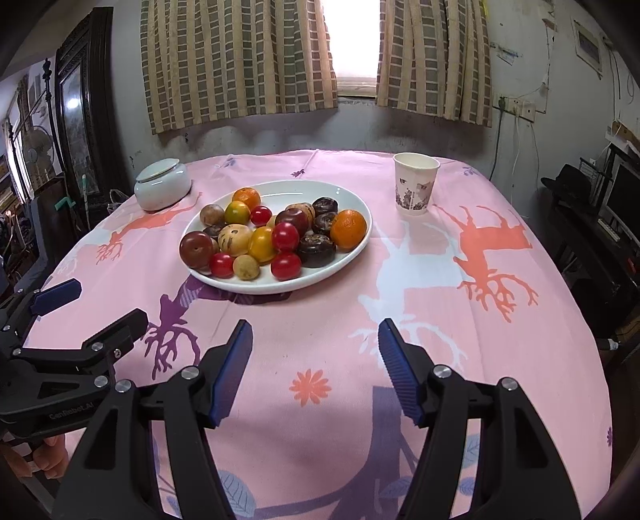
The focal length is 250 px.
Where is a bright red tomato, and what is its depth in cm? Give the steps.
Location: (285, 237)
Edges: (285, 222), (285, 251)
Size in pixels = 251 - 222 = 29 px
True size ~ 3.1 cm
Distance = focal length * true size / size in pixels = 250 * 3.1 / 29 = 26.7 cm
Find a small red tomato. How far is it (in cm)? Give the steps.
Location: (285, 266)
Edges: (271, 266), (301, 266)
Size in pixels = 301 - 271 = 30 px
True size ~ 3.1 cm
Distance = focal length * true size / size in pixels = 250 * 3.1 / 30 = 25.8 cm
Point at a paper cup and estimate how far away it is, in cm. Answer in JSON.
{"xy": [416, 170], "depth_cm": 30.1}
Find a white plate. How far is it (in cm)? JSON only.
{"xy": [276, 194], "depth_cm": 40.1}
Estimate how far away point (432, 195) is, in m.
0.397
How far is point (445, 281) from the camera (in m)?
0.246
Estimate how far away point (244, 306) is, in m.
0.244
